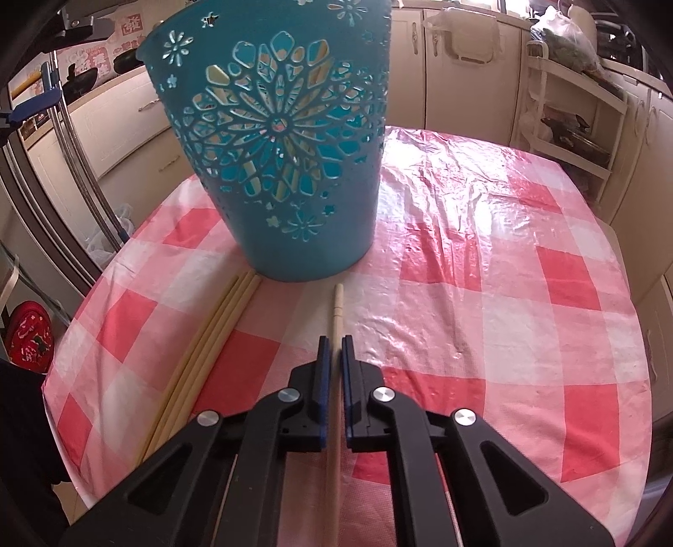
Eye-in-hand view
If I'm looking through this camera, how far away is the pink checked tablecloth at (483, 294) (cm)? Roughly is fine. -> 14 cm
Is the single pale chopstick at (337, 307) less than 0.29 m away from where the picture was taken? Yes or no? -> Yes
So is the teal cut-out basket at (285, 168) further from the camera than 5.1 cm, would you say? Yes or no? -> Yes
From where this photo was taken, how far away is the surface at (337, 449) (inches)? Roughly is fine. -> 4 in
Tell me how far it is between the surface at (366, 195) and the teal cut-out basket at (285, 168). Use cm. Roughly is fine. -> 5 cm
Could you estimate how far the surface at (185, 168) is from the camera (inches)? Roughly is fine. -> 43 in
